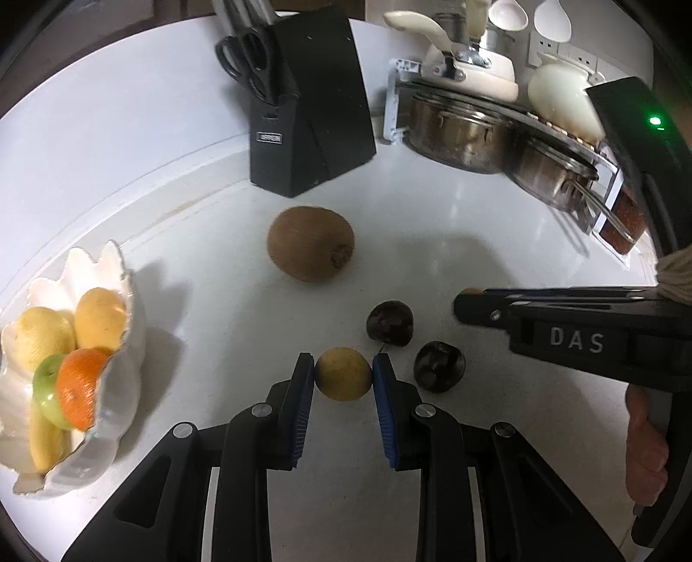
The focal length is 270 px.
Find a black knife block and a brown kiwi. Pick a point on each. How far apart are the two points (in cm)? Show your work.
Black knife block: pixel (308, 139), depth ≈ 24.7 cm
Brown kiwi: pixel (308, 241), depth ≈ 16.2 cm
Offset in the image plane ≈ 13.2 cm
Depth offset = 24.7 - 16.2 = 8.5 cm
Straight-line distance = √(offset in the image plane² + depth offset²) = √(13.2² + 8.5²) = 15.7 cm
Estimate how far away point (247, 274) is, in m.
0.205
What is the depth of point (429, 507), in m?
0.042
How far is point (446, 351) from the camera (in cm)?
13.8
